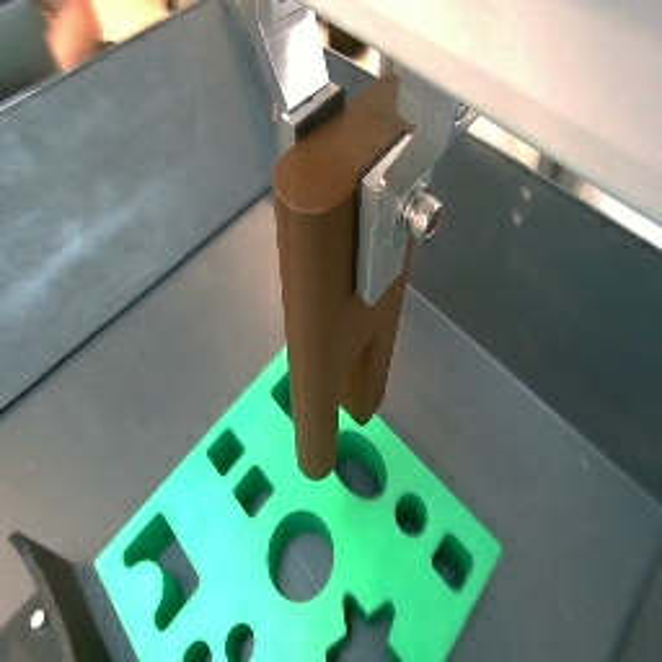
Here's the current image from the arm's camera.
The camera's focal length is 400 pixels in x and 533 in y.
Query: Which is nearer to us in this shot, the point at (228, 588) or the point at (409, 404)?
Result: That's the point at (228, 588).
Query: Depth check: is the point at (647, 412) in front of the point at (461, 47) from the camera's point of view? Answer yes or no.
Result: no
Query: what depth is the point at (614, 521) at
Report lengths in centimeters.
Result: Depth: 36.4cm.
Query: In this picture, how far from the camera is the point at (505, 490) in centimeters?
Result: It's about 38.1cm away.
